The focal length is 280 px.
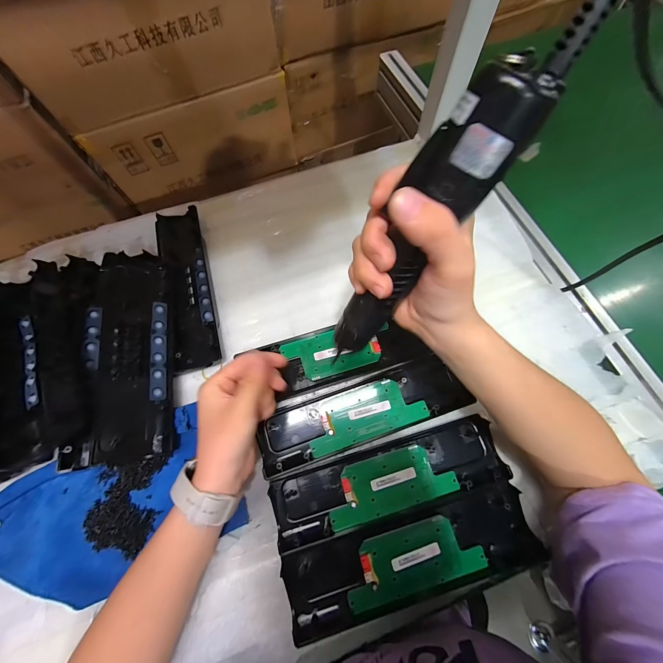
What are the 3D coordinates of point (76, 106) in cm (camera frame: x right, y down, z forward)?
(-57.6, -50.8, 63.9)

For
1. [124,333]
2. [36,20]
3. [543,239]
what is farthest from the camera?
[36,20]

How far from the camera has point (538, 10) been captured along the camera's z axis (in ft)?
2.854

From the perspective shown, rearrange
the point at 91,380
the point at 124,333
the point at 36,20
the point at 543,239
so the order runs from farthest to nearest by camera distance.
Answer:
the point at 36,20, the point at 543,239, the point at 124,333, the point at 91,380

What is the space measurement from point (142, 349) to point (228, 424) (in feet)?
0.581

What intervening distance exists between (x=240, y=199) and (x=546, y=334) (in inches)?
19.12

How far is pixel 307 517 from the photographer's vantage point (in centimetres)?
29.7

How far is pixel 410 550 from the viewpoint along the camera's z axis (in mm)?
280

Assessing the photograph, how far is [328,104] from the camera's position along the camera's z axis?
2.898 ft

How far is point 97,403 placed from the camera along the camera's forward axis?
11.44 inches

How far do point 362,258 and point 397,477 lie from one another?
237 mm

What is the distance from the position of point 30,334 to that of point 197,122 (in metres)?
0.713

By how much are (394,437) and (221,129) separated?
0.925 m

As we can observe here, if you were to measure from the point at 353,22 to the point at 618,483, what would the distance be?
1054 mm

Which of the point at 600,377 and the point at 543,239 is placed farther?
the point at 543,239

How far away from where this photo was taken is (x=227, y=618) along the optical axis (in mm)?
272

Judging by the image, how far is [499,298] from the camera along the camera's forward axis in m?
0.397

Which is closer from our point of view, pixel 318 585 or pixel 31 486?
pixel 318 585

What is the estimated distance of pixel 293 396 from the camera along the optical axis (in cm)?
34.2

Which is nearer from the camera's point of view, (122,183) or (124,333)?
(124,333)

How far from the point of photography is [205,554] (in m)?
0.243

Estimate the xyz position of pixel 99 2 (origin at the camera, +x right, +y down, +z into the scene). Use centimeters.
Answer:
(-43.7, -61.9, 53.3)

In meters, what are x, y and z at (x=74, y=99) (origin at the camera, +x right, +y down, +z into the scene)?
(-0.568, -0.514, 0.627)
